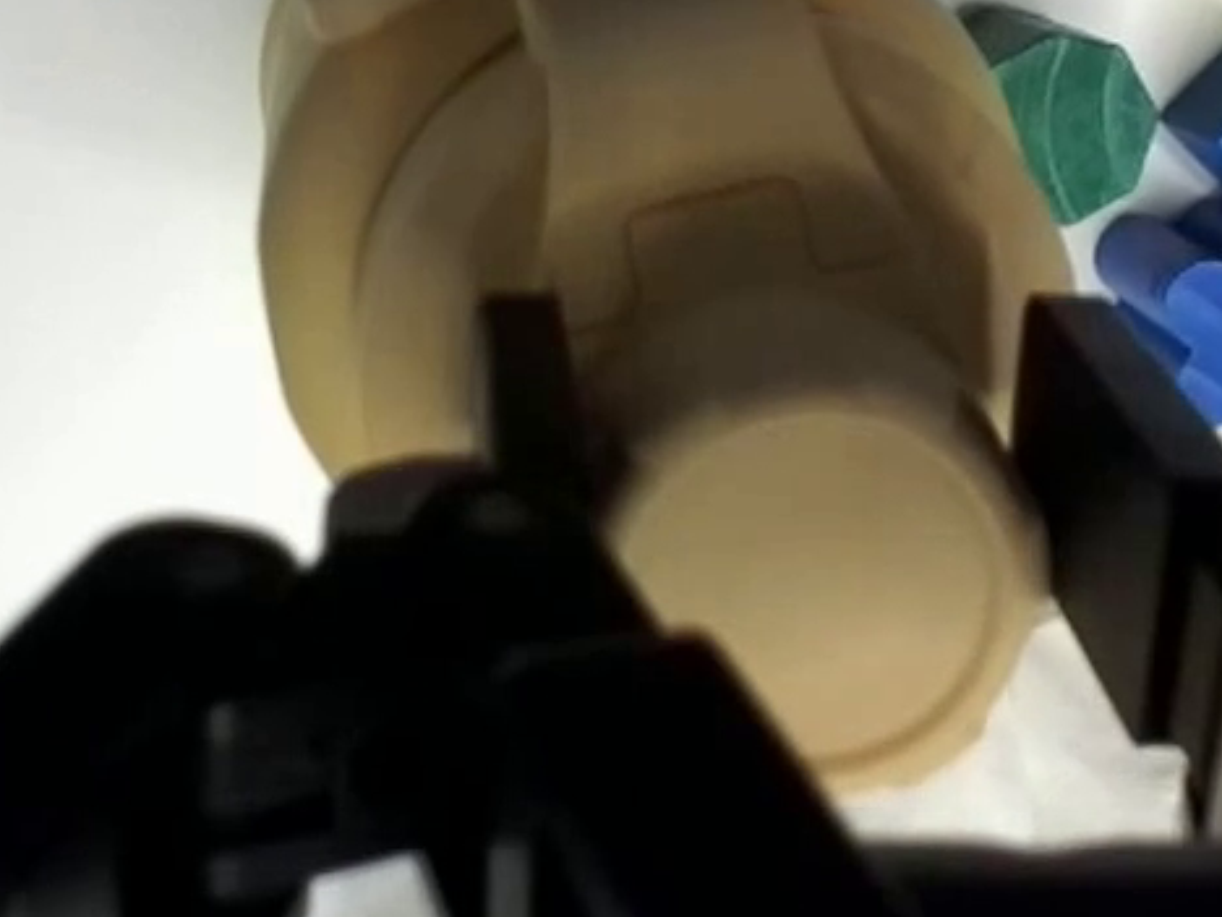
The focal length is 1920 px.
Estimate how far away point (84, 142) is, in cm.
41.7
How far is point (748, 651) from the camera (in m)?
0.159
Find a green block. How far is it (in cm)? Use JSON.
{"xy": [1079, 100], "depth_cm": 37.9}
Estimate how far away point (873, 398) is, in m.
0.154
